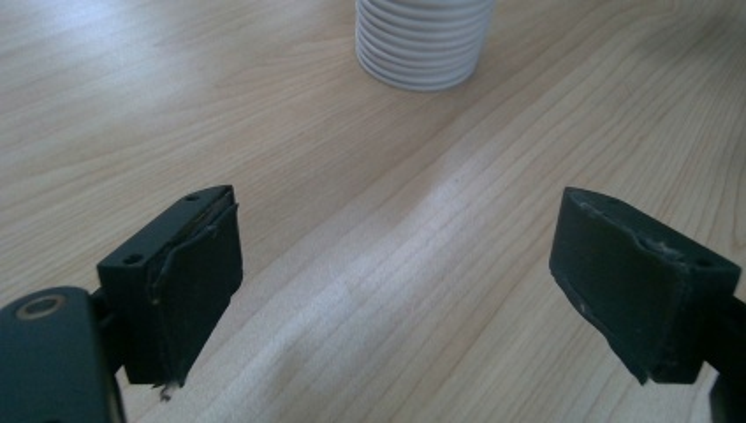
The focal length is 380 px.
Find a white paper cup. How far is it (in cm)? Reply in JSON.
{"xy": [417, 36], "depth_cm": 18.4}
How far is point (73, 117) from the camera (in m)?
0.19
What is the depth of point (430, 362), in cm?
13.3
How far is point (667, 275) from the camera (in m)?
0.07
